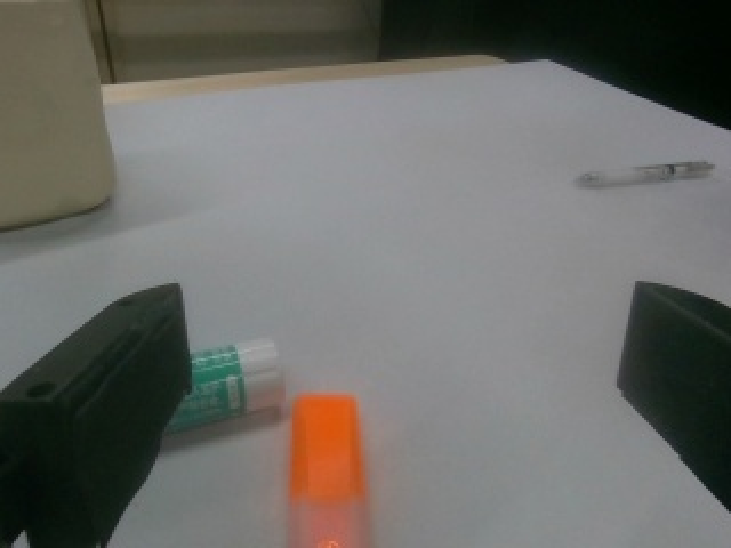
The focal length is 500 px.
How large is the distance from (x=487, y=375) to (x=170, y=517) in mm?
136

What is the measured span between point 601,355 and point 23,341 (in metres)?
0.255

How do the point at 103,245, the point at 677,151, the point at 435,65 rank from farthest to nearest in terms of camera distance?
the point at 435,65 → the point at 677,151 → the point at 103,245

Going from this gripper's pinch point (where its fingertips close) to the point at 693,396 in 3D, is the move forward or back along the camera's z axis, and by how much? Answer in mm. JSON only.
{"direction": "back", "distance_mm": 37}

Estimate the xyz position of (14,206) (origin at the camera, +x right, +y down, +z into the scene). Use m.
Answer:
(-0.174, -0.033, 0.240)

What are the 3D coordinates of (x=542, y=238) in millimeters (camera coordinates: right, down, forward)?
(112, -22, 315)

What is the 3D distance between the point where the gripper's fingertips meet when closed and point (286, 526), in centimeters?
9.0

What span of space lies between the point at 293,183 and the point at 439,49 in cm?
136.4

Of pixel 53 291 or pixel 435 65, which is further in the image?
pixel 435 65

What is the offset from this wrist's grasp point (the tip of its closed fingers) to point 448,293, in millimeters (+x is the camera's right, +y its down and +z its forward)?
(36, 3, 146)

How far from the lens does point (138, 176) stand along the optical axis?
30.2 centimetres

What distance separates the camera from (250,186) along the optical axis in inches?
12.29

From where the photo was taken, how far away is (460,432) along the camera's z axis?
0.193 m

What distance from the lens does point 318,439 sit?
6.50 inches

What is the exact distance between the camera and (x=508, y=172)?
0.384 metres

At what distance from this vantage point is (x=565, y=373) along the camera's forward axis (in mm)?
226

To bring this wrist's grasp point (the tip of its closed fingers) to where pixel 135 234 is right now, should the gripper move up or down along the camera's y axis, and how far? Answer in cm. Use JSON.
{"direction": "up", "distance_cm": 2.9}

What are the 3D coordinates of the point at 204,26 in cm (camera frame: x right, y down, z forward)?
(-47.5, -73.1, 144.6)

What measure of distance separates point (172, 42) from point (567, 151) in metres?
1.345

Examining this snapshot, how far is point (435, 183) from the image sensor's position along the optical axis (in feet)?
1.158

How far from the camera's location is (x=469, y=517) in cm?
16.7

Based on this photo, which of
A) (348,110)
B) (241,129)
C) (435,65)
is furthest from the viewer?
(435,65)

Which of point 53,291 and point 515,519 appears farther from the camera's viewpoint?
point 53,291

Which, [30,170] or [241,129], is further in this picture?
[241,129]

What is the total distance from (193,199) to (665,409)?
0.877ft

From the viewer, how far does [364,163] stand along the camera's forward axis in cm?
36.0

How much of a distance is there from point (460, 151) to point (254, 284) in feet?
0.754
